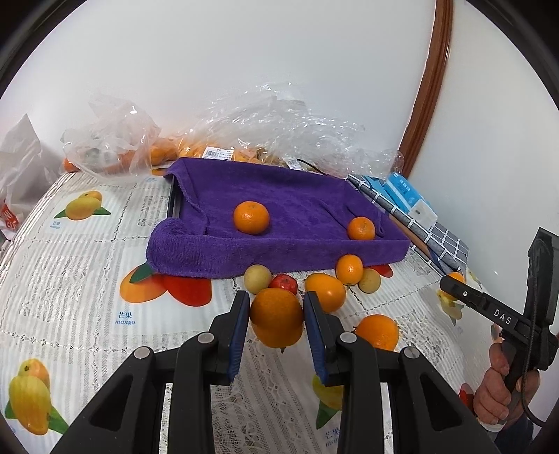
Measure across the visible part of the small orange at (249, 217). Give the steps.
Actual size ≈ 4.0 cm
Endpoints: (233, 217), (269, 217)
Size in pixels = 269 - 233 = 36 px
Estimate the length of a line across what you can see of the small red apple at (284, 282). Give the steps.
Actual size ≈ 2.2 cm
Endpoints: (272, 279), (297, 286)
Size in pixels = √((297 - 272)² + (286 - 279)²) = 26 px
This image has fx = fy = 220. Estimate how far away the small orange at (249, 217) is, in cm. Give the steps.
Depth = focal length · actual size / size in pixels = 220 · 4.0 / 36 = 24.4 cm
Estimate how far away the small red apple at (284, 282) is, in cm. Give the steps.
Depth = focal length · actual size / size in pixels = 220 · 2.2 / 26 = 18.6 cm
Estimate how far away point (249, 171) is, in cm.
34.3
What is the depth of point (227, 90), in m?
0.38
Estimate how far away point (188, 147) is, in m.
0.36
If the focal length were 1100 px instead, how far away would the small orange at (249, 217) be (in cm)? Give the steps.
Depth = focal length · actual size / size in pixels = 1100 · 4.0 / 36 = 122.2 cm
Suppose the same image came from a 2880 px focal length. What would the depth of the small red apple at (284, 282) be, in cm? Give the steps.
Depth = focal length · actual size / size in pixels = 2880 · 2.2 / 26 = 243.7 cm
